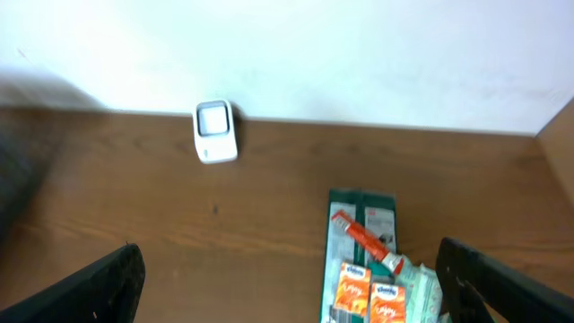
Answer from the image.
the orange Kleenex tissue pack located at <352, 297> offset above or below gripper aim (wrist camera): Down: 32.5 cm.
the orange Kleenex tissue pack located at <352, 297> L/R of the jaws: Right.
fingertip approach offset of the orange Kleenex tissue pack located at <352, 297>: 26.3 cm.
